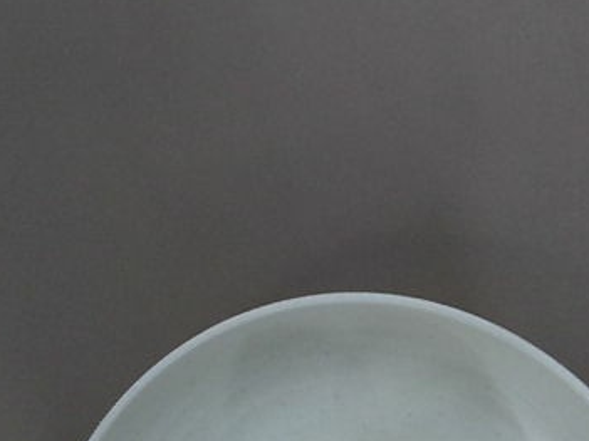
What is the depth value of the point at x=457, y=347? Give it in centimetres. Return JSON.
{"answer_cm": 23.9}
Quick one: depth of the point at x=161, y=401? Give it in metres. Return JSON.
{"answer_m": 0.250}
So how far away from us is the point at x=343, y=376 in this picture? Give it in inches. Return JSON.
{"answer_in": 10.1}
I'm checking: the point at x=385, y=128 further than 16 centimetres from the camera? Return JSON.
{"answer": true}
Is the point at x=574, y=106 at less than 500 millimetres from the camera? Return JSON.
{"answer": true}
